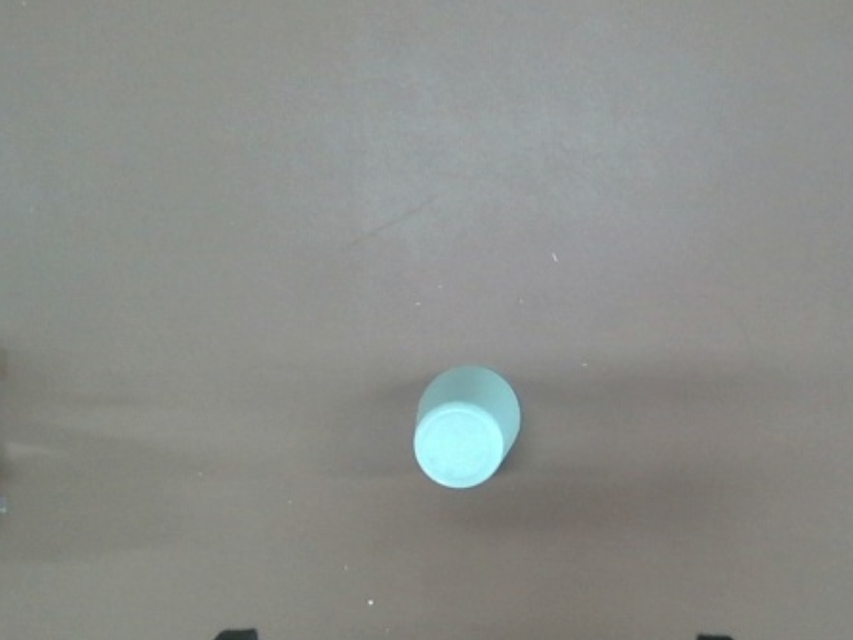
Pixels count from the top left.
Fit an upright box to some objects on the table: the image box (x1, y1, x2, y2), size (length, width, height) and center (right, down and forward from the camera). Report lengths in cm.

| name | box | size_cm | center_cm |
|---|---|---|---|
| light blue cup | [413, 366, 522, 488] | [6.4, 6.2, 8.7] | [3.1, 6.8, 49.7] |

